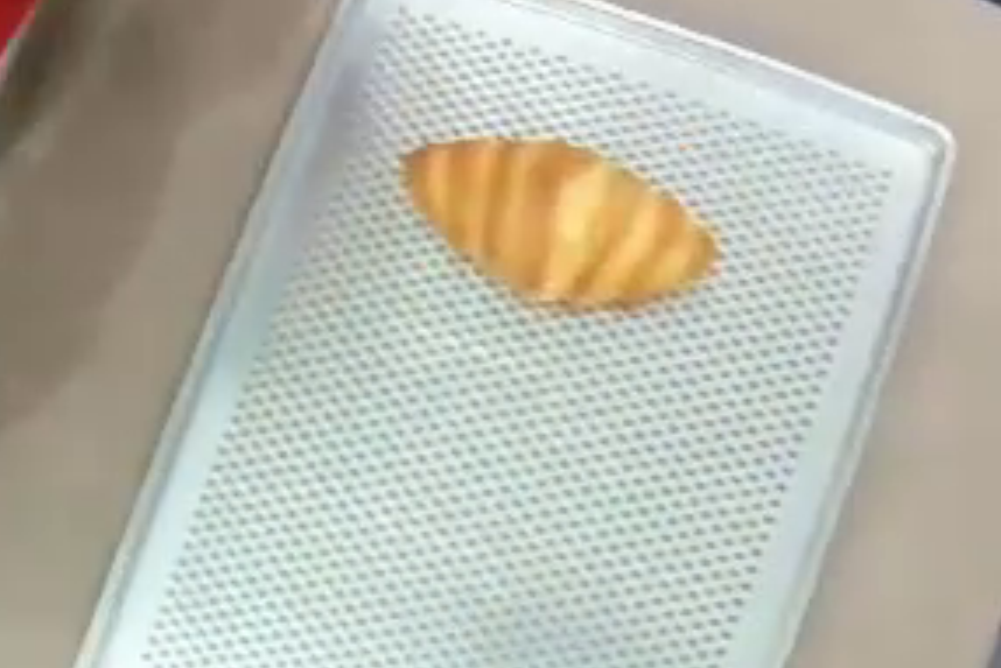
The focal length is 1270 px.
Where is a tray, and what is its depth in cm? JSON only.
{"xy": [390, 631], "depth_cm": 58.6}
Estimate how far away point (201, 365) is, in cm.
59.5
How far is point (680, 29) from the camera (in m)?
0.58
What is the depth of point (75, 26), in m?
0.62
